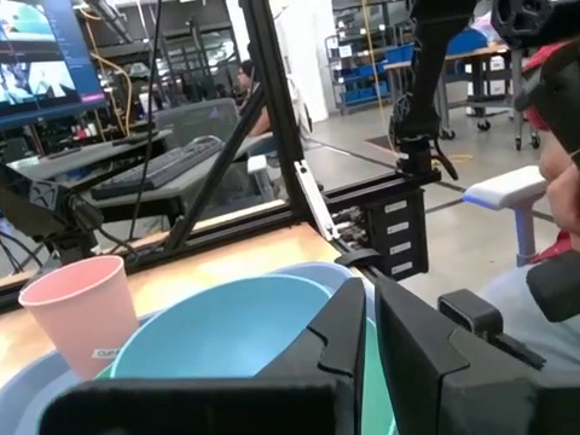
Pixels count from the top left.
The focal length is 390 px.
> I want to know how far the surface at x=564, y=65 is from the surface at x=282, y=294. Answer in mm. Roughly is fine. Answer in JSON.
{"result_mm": 250}
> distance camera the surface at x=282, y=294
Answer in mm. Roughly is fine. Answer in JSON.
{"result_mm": 329}
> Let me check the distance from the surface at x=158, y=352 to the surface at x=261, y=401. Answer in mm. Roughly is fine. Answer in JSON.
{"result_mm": 291}
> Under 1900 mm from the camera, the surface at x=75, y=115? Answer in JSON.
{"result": true}
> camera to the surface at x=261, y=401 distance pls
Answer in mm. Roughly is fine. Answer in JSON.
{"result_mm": 36}
